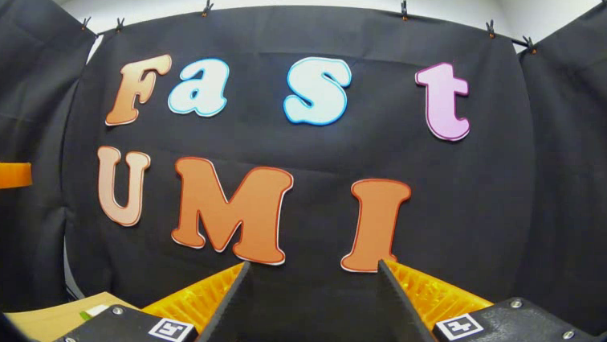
> What is the depth value of the spot at (375,314)?
about 598 mm
> Judge whether the spot at (463,168) lies more than 260 mm away from the camera.
yes
> For this image, is the spot at (313,291) less than 800 mm away from the camera?
yes
> Say the depth of the spot at (265,294).
about 626 mm
> From where this photo was taken, how far away is the spot at (394,215)?
about 583 mm
> camera to the spot at (357,181) distance pls
about 597 mm
